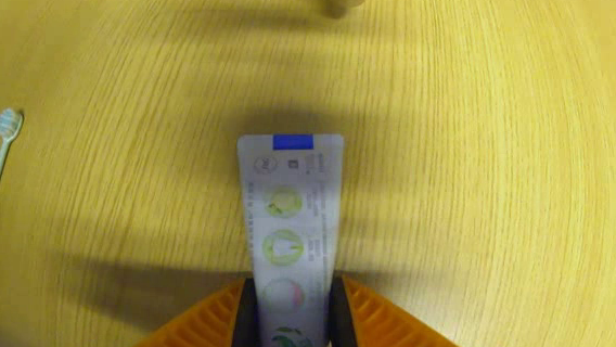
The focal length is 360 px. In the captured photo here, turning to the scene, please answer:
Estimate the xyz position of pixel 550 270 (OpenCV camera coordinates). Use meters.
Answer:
(0.133, 0.066, 0.153)

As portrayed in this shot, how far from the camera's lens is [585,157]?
16.8 cm

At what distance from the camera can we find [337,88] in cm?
18.0

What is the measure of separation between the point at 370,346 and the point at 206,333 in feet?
0.175

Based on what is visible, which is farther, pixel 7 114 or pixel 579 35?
pixel 579 35

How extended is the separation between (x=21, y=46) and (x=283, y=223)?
0.862 ft

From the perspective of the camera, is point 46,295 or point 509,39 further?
point 509,39

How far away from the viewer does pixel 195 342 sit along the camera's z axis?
0.098 m

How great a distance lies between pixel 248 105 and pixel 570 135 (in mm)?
196

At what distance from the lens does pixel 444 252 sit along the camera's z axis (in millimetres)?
158

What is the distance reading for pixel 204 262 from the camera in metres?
0.157

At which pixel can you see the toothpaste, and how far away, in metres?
[289, 242], 0.131 metres

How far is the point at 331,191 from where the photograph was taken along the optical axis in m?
0.129

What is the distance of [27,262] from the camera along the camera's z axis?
0.153 metres

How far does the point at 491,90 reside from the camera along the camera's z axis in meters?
0.179

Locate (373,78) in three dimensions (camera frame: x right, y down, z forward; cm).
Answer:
(3.6, -5.8, 18.1)

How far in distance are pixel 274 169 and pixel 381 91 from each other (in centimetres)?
8.7
